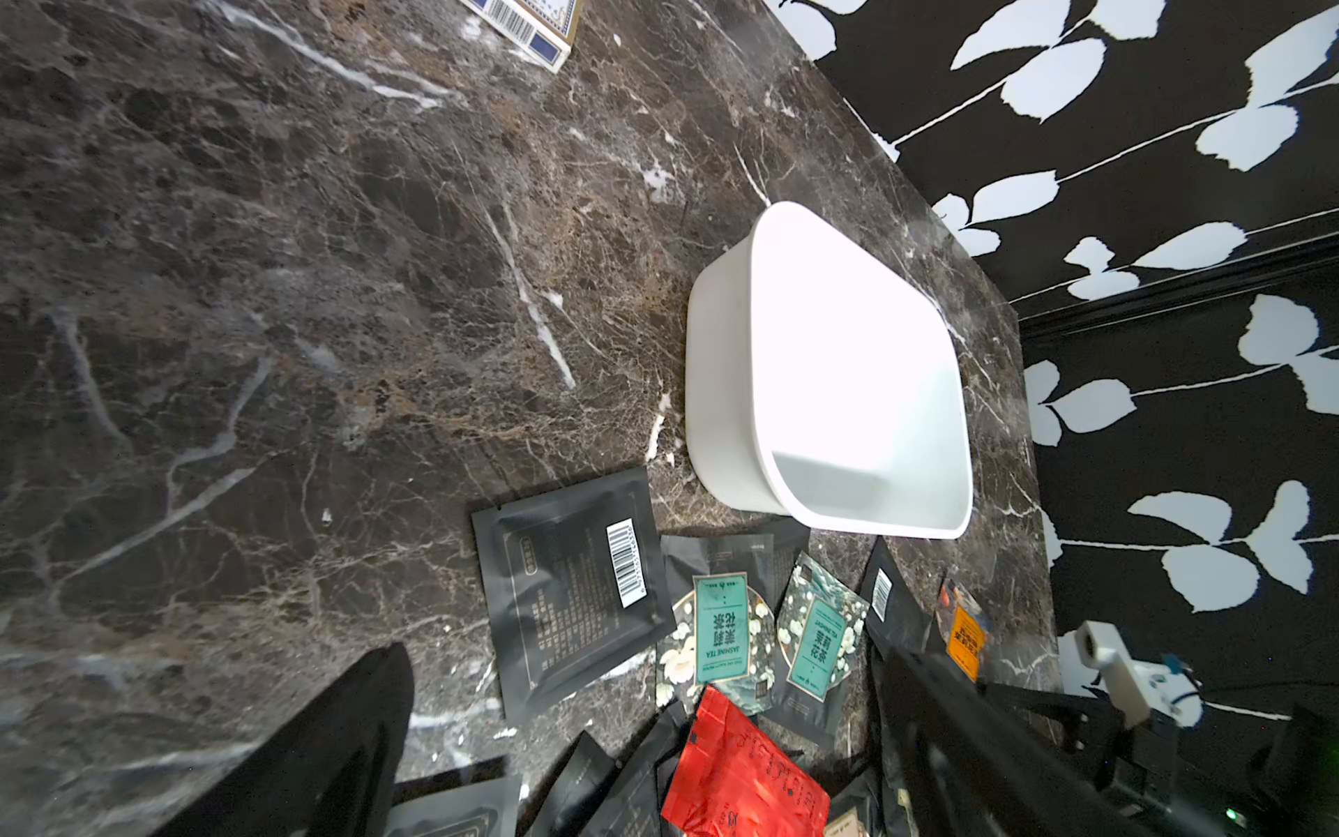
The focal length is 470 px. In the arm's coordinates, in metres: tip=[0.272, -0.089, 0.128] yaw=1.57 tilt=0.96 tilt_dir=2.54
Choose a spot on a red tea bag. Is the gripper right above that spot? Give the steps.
Red tea bag: pixel (741, 792)
Spot straight below the gripper: (473, 615)
Offset right in the image: about 0.124 m
Offset up in the image: about -0.080 m
Image right, in the arm's axes = (cos(yaw), sin(yaw)) = (cos(1.57), sin(1.57)) = (0.001, 1.000)
Image up, in the arm's axes = (-sin(yaw), cos(yaw)) = (-1.000, 0.001)
Move = offset right * image right + offset up * image up = 0.124 * (0.001, 1.000) + (-0.080) * (-1.000, 0.001) = (0.080, 0.124) m
New position = tip + move = (0.272, -0.089) + (0.080, 0.124) = (0.352, 0.035) m
Distance to move = sqrt(0.080^2 + 0.124^2) = 0.148 m
Lined up (within 0.02 m)? 0.148 >= 0.02, so no
